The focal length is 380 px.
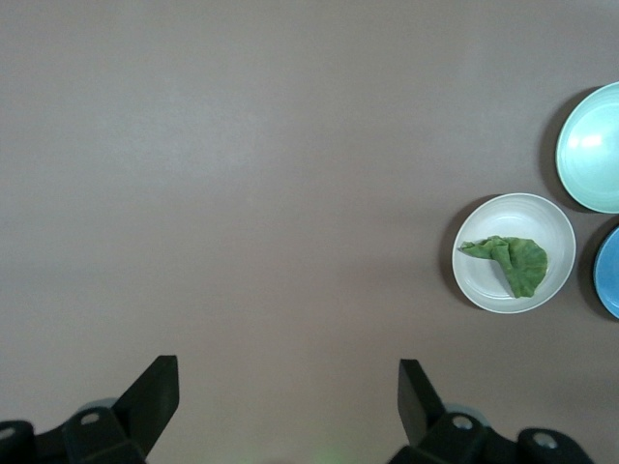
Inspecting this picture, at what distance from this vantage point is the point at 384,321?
2.105ft

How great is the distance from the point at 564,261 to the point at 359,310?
343 mm

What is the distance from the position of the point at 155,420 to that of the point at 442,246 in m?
0.560

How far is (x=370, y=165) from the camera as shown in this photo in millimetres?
596

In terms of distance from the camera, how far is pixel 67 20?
0.560 metres

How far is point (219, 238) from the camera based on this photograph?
0.618 metres

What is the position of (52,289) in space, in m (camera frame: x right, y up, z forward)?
(-0.444, -0.091, 0.635)

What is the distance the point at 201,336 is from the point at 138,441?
1.829 ft

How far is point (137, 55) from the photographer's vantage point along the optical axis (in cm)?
56.8

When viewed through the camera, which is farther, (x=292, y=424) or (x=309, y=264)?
(x=292, y=424)

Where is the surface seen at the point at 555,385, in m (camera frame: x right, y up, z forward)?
(0.432, -0.265, 0.660)

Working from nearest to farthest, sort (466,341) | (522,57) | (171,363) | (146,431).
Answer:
(146,431) < (171,363) < (522,57) < (466,341)

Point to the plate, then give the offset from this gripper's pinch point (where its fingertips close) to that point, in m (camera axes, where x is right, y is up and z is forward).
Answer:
(509, 218), offset (0.327, 0.090, 0.436)

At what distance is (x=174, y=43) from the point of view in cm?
56.5

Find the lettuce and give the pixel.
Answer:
(511, 259)

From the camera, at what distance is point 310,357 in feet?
2.146

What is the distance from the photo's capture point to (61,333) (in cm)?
64.9

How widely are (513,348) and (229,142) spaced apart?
59.3 centimetres

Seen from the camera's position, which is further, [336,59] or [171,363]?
[336,59]
